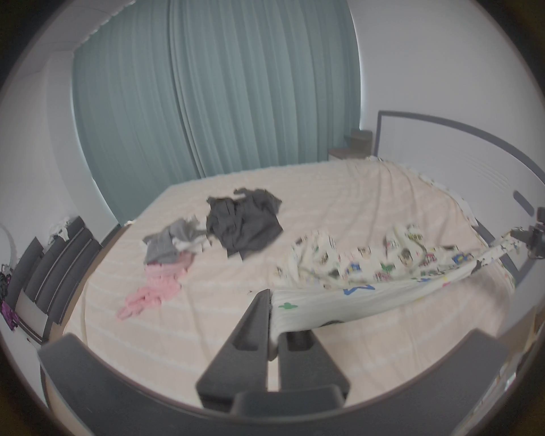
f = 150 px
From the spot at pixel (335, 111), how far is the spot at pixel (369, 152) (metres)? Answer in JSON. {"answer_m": 0.54}
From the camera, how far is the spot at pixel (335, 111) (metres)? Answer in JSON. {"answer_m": 1.24}
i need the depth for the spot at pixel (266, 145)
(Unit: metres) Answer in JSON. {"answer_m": 1.34}
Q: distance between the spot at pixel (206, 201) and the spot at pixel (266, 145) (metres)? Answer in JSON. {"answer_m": 0.87}
